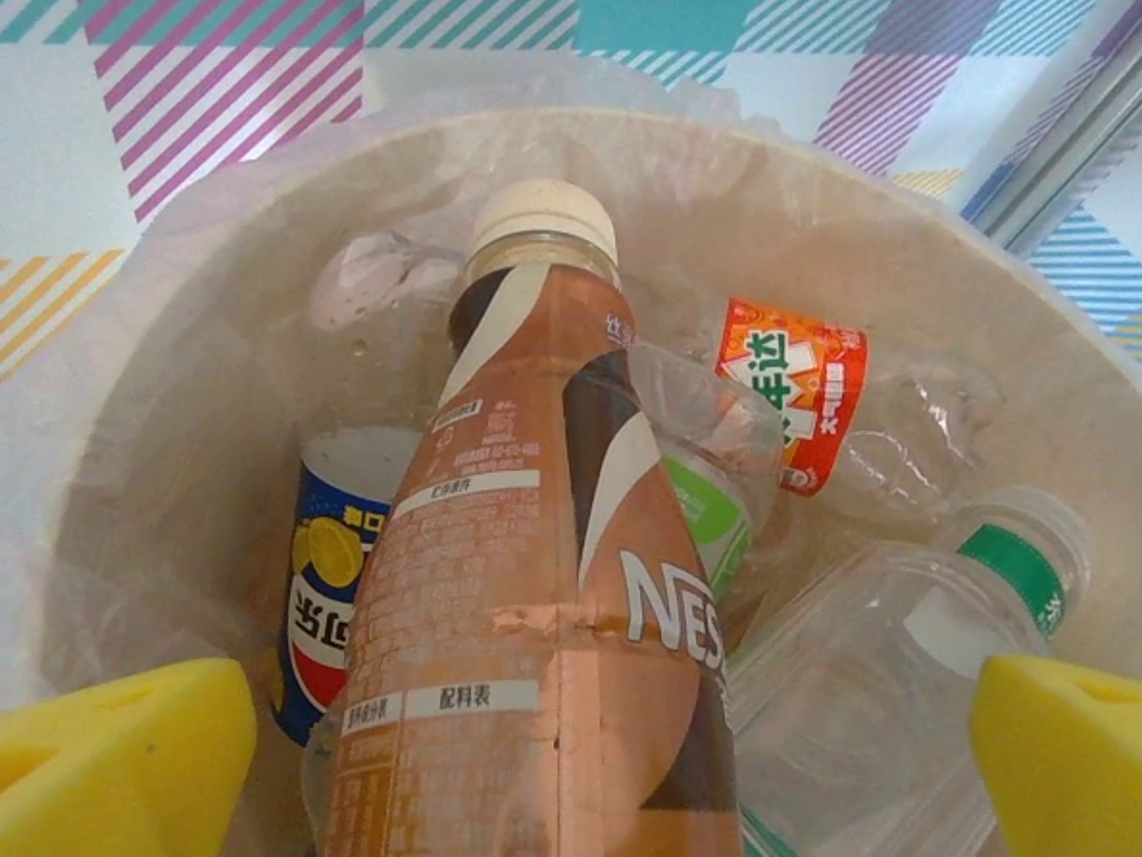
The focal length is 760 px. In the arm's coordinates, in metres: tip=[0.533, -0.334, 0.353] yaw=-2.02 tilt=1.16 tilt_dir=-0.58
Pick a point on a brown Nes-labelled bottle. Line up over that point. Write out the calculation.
Brown Nes-labelled bottle: at (558, 602)
Going straight down, the gripper lands at: (610, 697)
Offset right in the picture ≈ -0.008 m
Offset up in the picture ≈ 0.008 m
Picture right, in the arm's axes = (cos(yaw), sin(yaw)) = (cos(-2.02), sin(-2.02)) = (-0.434, -0.901)
Picture up, in the arm's axes = (-sin(yaw), cos(yaw)) = (0.901, -0.434)
Move = offset right × picture right + offset up × picture up = -0.008 × (-0.434, -0.901) + 0.008 × (0.901, -0.434) = (0.011, 0.004) m
New position = tip + move = (0.533, -0.334) + (0.011, 0.004) = (0.544, -0.330) m
Length of the move = √(0.011² + 0.004²) = 0.012 m
Lined up already (within 0.02 m)? 0.012 < 0.02, so yes
